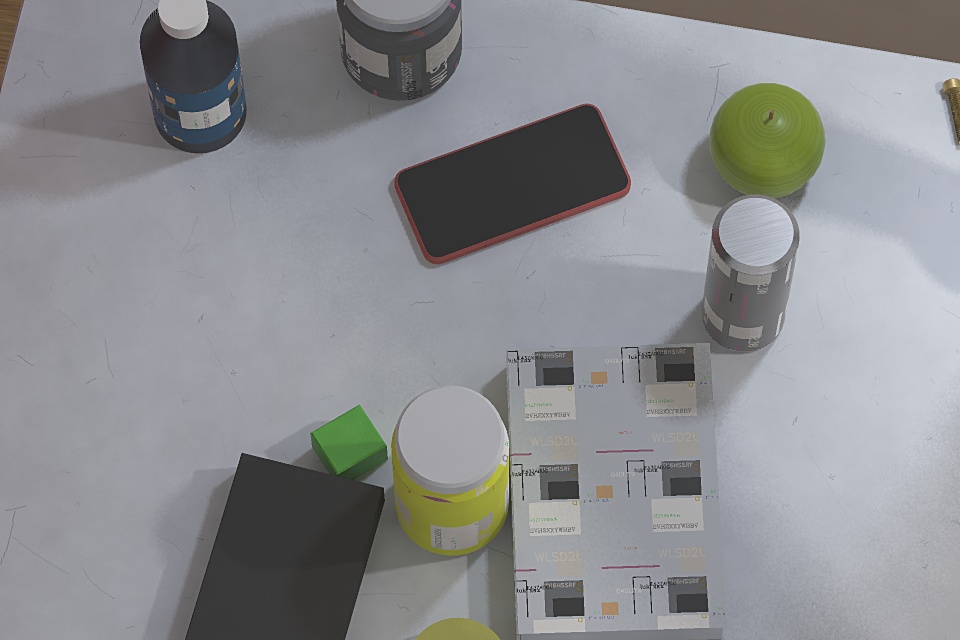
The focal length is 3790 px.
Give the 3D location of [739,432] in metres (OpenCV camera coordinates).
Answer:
(0.163, 0.071, 2.380)

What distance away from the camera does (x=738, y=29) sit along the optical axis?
2486 mm

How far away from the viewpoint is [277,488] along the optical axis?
2.339 m

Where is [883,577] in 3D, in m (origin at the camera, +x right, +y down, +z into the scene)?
(0.250, 0.159, 2.344)

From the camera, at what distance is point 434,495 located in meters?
2.252

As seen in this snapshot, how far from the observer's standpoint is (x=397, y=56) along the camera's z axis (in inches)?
94.54

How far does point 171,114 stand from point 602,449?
350mm

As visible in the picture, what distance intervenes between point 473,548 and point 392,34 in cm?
32.7

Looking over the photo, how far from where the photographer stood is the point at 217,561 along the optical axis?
2.321 m

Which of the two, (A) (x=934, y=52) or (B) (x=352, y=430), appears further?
(A) (x=934, y=52)

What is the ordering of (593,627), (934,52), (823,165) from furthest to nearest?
1. (934,52)
2. (823,165)
3. (593,627)

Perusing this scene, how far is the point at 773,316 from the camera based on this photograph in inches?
92.66

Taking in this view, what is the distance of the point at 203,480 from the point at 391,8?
0.318 m

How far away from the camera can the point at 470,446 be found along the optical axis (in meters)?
2.245

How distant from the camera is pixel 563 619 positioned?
2302 mm

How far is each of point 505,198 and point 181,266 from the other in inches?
8.35

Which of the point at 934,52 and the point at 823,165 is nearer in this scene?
the point at 823,165
